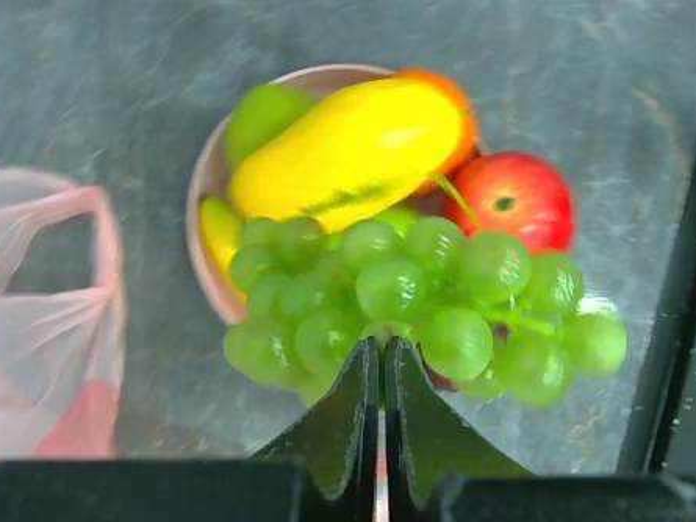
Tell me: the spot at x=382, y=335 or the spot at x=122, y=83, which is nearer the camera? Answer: the spot at x=382, y=335
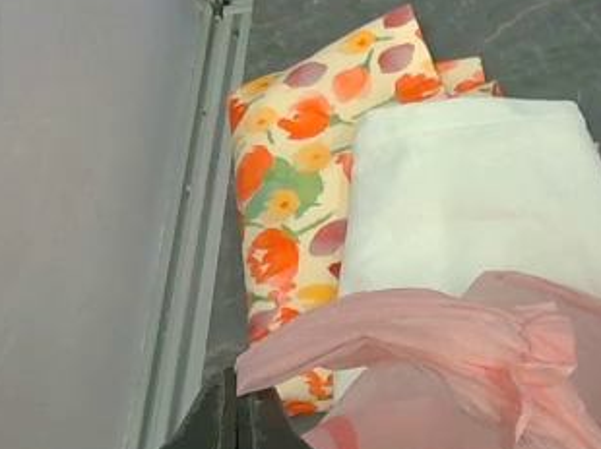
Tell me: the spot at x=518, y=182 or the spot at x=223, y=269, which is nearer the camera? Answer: the spot at x=518, y=182
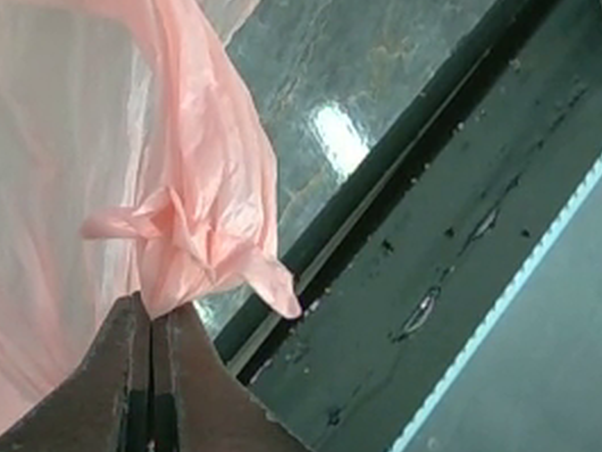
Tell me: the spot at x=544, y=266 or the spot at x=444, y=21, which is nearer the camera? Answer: the spot at x=444, y=21
